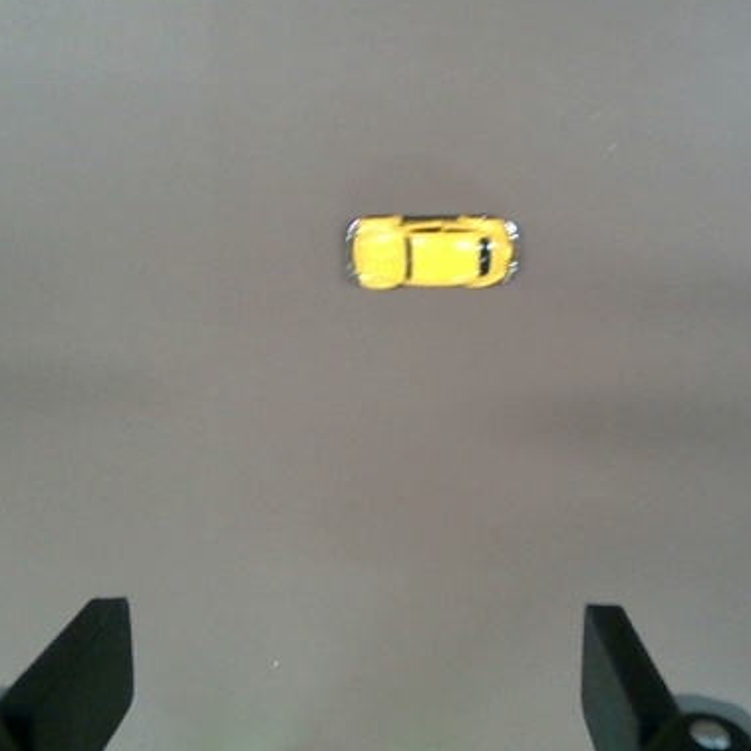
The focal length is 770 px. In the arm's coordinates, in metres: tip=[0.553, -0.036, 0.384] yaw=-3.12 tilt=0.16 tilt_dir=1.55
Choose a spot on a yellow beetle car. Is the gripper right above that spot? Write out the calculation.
Yellow beetle car: at (394, 249)
Going straight down, the gripper lands at: (395, 281)
Error right in the picture ≈ -0.001 m
Error up in the picture ≈ 0.022 m
Picture right, in the arm's axes = (cos(yaw), sin(yaw)) = (cos(-3.12), sin(-3.12)) = (-1.000, -0.022)
Picture up, in the arm's axes = (-sin(yaw), cos(yaw)) = (0.022, -1.000)
Move = error right × picture right + error up × picture up = -0.001 × (-1.000, -0.022) + 0.022 × (0.022, -1.000) = (0.001, -0.022) m
New position = tip + move = (0.553, -0.036) + (0.001, -0.022) = (0.554, -0.058) m
Distance to move = √(0.001² + (-0.022)²) = 0.022 m
Lined up (within 0.02 m)? 0.022 ≥ 0.02, so no
